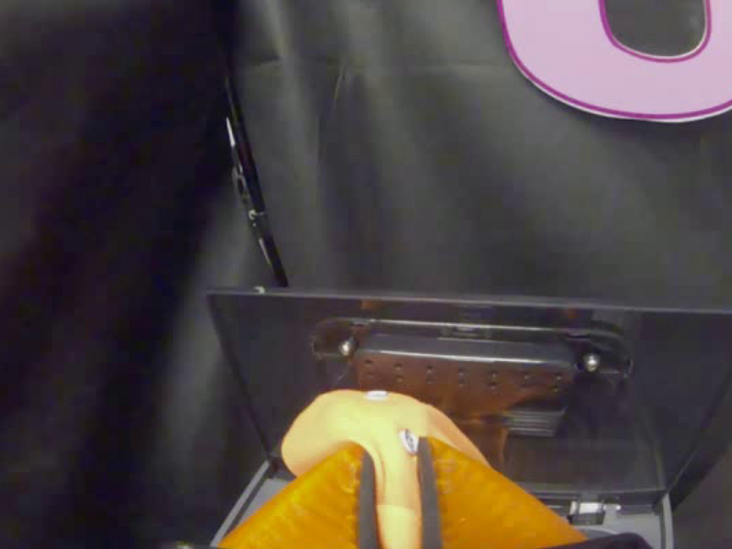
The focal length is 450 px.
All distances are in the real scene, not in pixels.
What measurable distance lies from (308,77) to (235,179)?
13.8 cm

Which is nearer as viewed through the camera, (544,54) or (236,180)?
(544,54)

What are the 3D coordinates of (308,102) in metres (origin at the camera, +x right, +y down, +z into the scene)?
(-0.055, -0.177, 0.377)

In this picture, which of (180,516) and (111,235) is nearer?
(111,235)

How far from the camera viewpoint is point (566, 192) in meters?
0.414

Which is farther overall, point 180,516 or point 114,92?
point 180,516

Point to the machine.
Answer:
[613, 514]

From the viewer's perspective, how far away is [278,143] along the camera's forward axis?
394 mm

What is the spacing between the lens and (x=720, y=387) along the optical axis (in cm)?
21.7

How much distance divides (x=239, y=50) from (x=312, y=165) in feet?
0.483

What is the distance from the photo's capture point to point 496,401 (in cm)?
24.8

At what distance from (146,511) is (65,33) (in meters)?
0.501

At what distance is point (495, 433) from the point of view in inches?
10.70

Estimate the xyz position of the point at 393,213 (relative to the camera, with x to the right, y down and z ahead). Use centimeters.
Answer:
(2.8, -7.3, 46.7)

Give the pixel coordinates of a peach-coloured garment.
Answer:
(359, 423)

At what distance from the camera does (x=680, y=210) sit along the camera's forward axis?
1.230 ft

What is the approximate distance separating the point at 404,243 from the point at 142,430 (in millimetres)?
351

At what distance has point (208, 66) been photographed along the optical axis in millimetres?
351

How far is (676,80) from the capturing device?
1.003 feet
